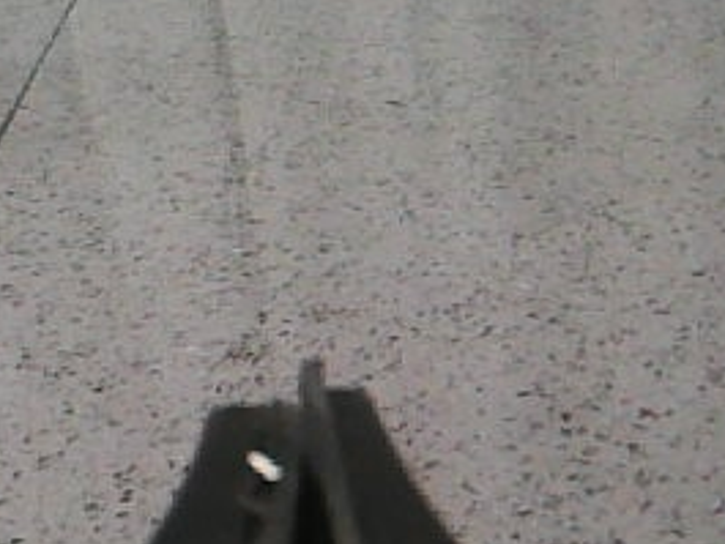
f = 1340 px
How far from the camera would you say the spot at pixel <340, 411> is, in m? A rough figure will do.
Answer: 0.11 meters
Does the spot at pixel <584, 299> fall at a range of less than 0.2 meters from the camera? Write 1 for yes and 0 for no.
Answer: 0
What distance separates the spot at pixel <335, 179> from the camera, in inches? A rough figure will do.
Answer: 14 inches
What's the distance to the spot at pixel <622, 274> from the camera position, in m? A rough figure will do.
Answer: 0.31 meters
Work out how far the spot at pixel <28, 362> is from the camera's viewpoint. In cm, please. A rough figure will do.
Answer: 30 centimeters
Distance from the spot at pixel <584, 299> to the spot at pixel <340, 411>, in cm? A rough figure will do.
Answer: 20 centimeters
